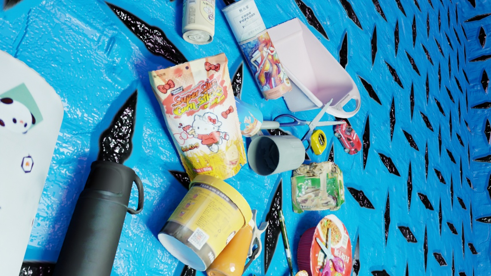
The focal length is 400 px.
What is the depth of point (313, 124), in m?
0.910
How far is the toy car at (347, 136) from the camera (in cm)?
115.9
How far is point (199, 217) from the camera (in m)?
0.582
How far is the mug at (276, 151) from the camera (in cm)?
84.6
